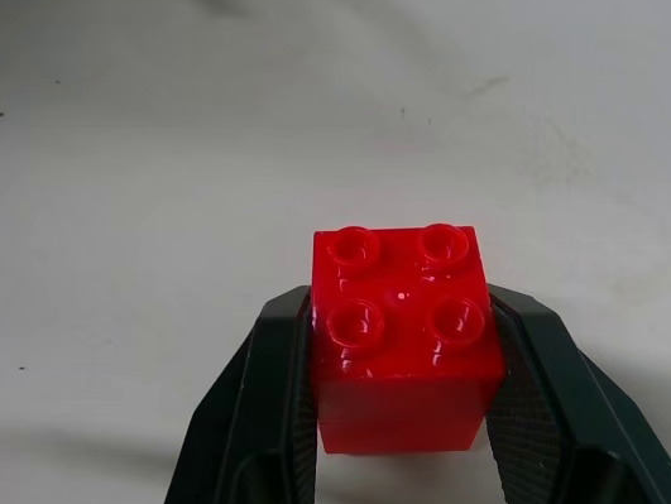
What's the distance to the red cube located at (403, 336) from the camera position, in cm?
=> 7.7 cm.
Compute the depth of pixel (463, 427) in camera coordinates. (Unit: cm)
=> 8.9 cm.
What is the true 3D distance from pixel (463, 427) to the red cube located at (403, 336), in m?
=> 0.025 m.
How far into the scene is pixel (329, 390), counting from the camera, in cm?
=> 7.7 cm.
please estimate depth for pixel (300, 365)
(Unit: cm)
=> 6.9 cm.
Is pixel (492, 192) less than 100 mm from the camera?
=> No.
